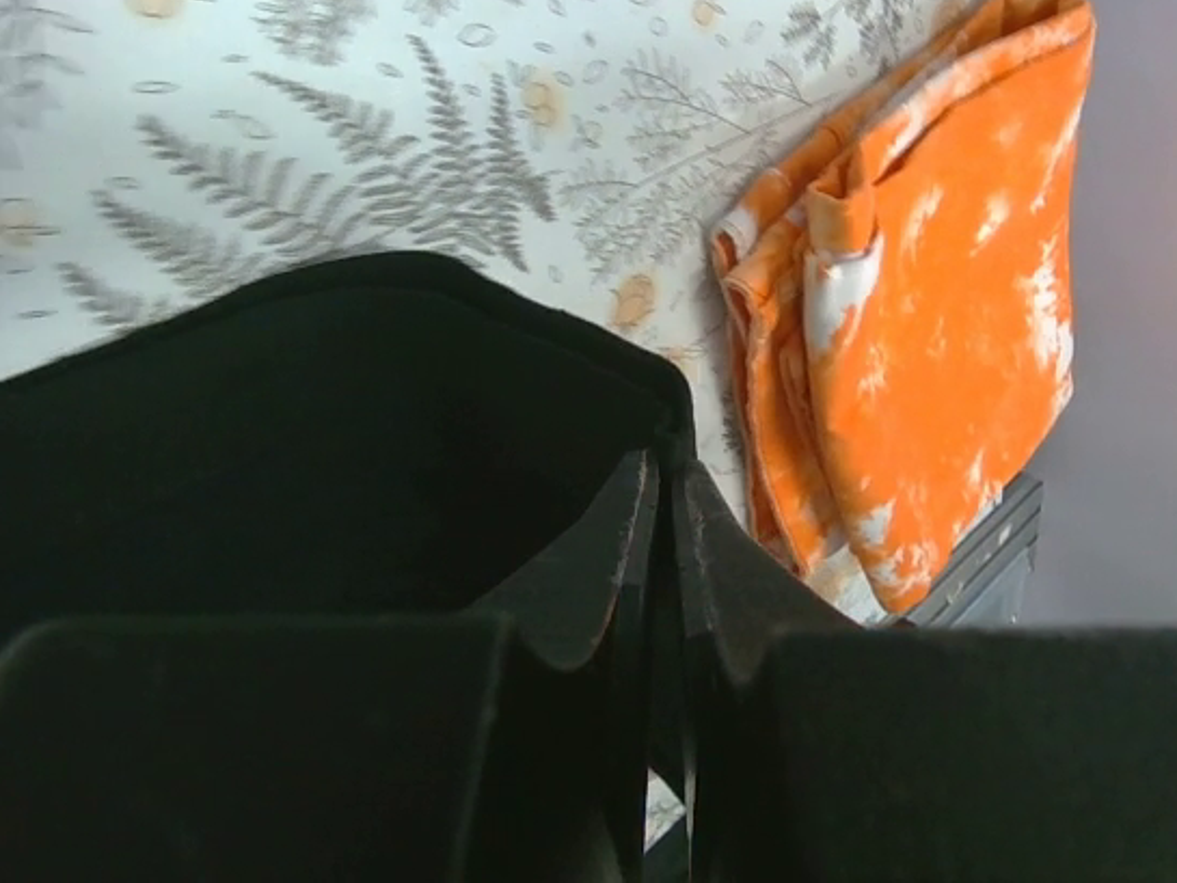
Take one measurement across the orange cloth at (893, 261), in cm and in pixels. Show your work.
True span ≈ 24.7 cm
Edges: (872, 589), (907, 61)
Span in the image = sqrt((907 - 872)^2 + (589 - 61)^2) = 529 px
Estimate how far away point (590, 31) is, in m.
0.270
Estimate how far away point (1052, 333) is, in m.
0.502
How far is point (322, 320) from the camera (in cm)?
22.8
